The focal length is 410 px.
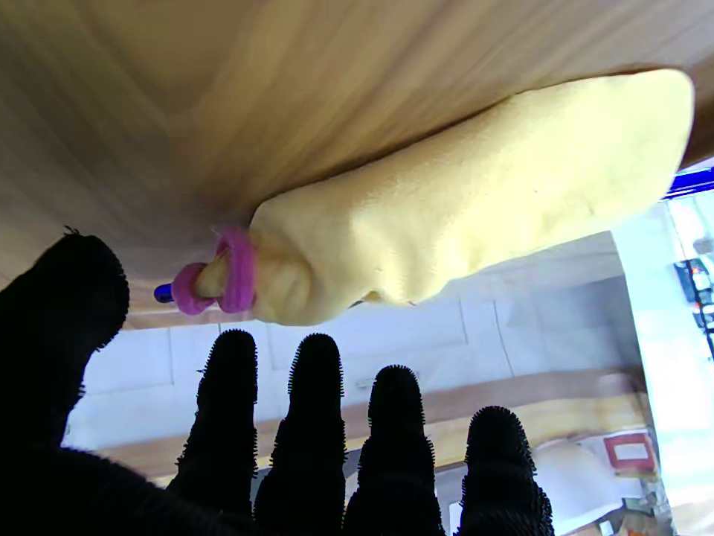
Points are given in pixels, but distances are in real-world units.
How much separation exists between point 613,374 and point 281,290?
500 millimetres

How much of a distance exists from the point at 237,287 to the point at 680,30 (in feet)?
0.353

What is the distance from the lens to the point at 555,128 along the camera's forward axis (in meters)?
0.093

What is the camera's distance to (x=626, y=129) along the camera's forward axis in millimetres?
98

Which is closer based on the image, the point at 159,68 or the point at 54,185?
the point at 159,68

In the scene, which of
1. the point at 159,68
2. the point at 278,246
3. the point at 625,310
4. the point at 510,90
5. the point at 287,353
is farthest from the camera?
the point at 625,310

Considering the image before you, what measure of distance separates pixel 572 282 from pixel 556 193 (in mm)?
437

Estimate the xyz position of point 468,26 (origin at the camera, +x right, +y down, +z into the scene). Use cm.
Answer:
(1.8, -3.9, 7.0)

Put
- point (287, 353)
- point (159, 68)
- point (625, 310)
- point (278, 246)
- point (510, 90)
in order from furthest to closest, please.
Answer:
point (625, 310), point (287, 353), point (278, 246), point (510, 90), point (159, 68)

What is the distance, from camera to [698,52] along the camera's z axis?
9.0 cm

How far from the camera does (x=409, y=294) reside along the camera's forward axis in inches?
4.32

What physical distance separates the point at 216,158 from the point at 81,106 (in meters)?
0.031

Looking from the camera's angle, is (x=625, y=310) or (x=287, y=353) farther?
(x=625, y=310)

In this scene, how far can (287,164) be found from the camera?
0.338 feet

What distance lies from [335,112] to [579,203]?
0.208 feet

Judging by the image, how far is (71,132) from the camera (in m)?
0.075

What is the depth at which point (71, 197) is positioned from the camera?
99 millimetres

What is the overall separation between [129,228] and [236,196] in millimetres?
40

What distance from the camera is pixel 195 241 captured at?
146 millimetres

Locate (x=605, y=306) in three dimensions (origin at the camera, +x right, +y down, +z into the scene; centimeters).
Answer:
(28.1, 4.5, 50.6)

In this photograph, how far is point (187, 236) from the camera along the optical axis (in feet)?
0.458

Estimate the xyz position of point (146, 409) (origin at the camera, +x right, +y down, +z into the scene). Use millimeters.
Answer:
(-198, 133, 355)

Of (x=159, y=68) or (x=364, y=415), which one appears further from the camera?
(x=364, y=415)
